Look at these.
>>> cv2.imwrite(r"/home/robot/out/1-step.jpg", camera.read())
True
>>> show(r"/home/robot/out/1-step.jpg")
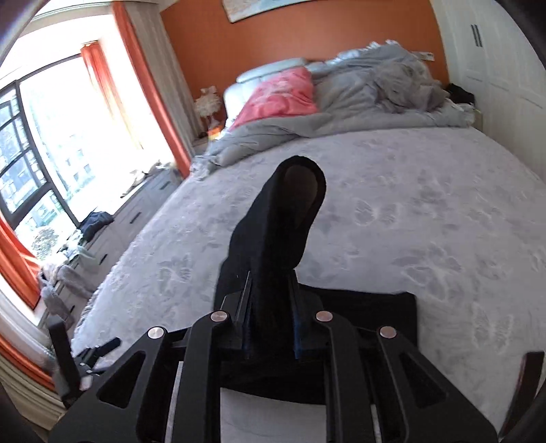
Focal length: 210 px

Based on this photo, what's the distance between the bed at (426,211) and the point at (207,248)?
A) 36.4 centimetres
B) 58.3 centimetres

B)

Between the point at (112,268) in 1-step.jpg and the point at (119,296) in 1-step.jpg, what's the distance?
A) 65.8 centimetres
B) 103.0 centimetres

B)

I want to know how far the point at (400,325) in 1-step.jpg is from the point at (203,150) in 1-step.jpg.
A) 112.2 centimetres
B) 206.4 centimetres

B)

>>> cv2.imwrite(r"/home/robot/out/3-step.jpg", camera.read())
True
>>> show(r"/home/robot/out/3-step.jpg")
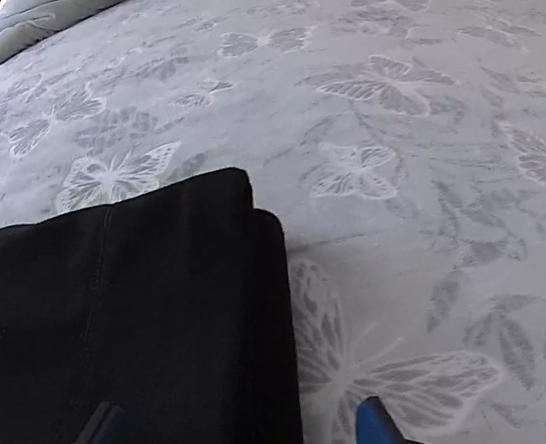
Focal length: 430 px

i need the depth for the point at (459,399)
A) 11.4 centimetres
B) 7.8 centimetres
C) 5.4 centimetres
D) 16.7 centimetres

D)

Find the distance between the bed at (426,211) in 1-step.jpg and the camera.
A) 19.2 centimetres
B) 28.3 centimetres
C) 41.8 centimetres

C)

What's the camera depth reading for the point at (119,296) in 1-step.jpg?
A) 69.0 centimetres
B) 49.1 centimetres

B)

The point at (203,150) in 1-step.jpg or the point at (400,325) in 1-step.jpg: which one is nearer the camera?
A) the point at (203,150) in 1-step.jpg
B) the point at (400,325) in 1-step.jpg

B)

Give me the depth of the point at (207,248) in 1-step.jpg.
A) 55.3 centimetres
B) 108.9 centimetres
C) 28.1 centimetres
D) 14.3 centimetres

A)

